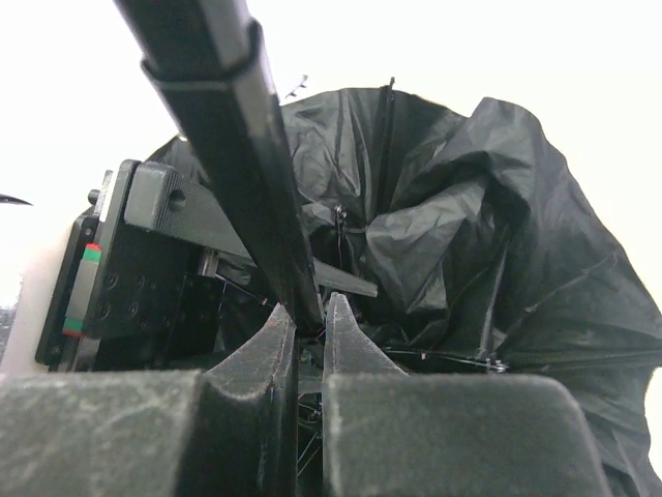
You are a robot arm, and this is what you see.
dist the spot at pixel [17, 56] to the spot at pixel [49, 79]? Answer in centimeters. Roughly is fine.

around 4 cm

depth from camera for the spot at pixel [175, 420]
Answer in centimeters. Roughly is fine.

around 3 cm

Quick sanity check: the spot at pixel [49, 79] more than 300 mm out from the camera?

yes

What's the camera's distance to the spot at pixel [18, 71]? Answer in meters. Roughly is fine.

around 0.53 m

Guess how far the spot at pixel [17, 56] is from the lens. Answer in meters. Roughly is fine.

around 0.52 m

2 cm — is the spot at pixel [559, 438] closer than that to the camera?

no

